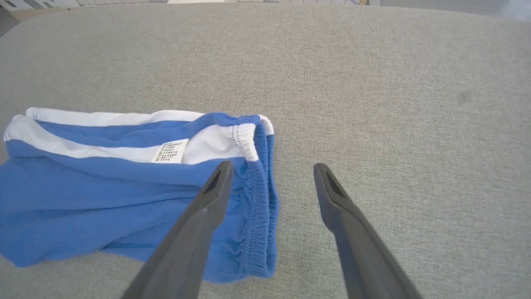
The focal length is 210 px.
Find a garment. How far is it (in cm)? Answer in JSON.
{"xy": [93, 198], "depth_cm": 17.0}
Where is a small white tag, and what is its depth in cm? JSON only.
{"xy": [168, 155], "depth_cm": 17.2}
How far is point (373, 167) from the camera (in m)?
0.18
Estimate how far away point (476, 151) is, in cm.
17.6
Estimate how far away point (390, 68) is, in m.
0.22
